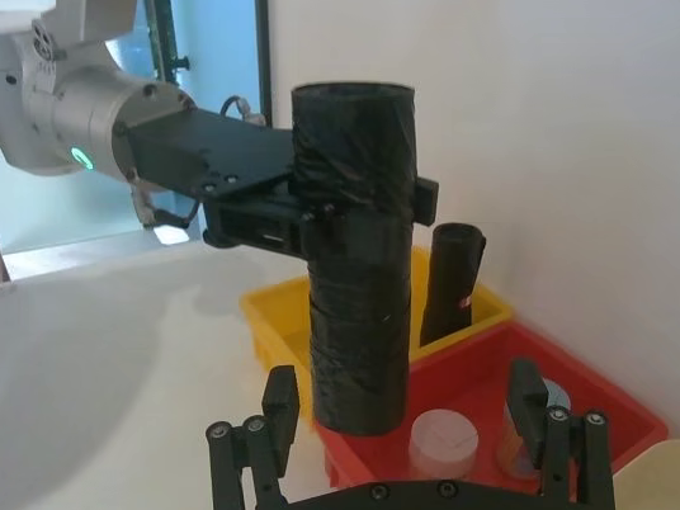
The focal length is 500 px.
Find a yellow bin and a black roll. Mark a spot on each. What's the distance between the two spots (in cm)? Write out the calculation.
Yellow bin: at (277, 310), depth: about 54.8 cm
Black roll: at (353, 128), depth: about 18.2 cm
Gap across the image: about 13.6 cm
Depth gap = 54.8 - 18.2 = 36.6 cm
Distance = sqrt(gap across the image^2 + depth gap^2) = sqrt(13.6^2 + 36.6^2) = 39.0 cm
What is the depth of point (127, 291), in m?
0.623
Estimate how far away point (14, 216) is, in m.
2.108
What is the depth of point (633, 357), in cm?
43.6
